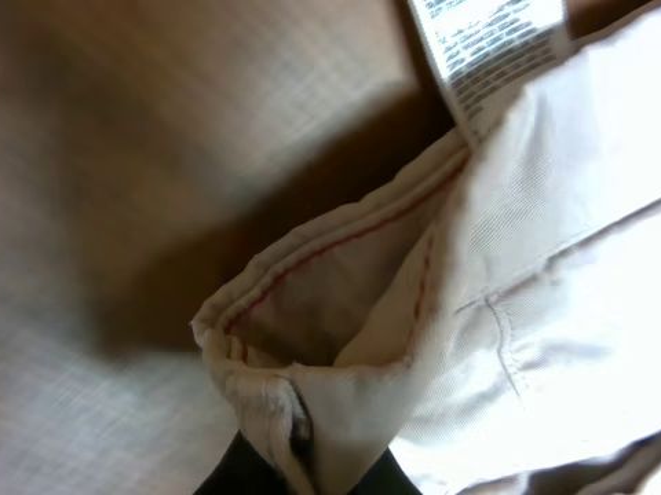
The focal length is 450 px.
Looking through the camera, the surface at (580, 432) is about 15.3 cm away.
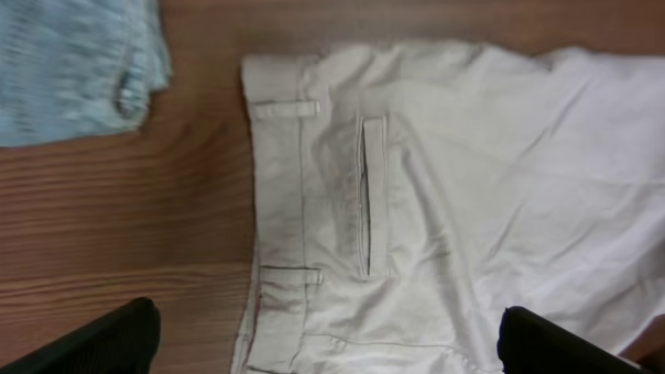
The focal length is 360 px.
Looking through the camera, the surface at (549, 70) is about 31.4 cm away.
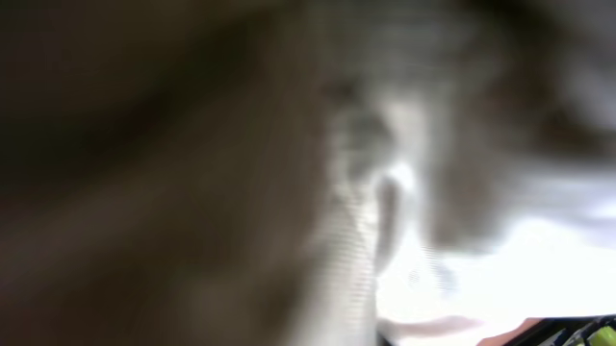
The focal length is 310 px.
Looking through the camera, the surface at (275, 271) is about 7.4 cm away.
